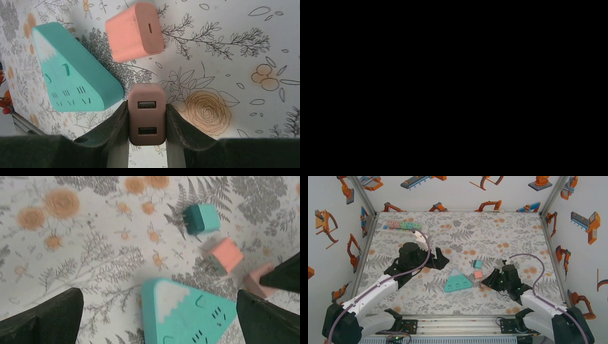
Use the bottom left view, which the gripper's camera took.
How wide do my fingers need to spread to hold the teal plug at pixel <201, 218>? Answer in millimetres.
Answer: Around 52 mm.
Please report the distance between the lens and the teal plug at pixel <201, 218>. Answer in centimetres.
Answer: Around 35.8 cm.
